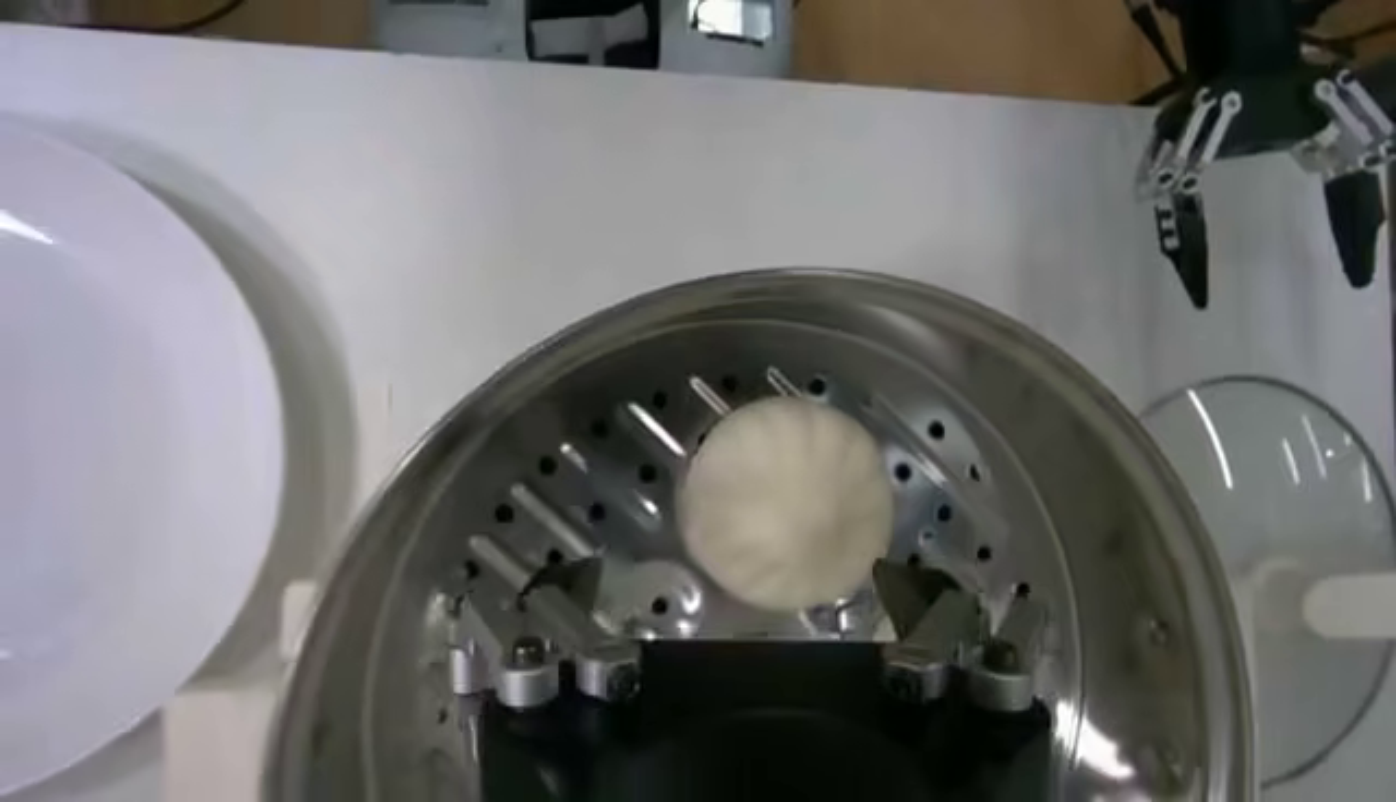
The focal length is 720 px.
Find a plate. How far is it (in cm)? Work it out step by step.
Location: (142, 443)
Opposite edges: (141, 188), (141, 720)
Size in the image = 720 - 188 = 532 px
Real size ≈ 25.3 cm
Distance = focal length * real size / size in the image = 720 * 25.3 / 532 = 34.2 cm
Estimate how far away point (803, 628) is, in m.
0.280
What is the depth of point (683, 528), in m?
0.257
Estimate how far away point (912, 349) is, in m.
0.266
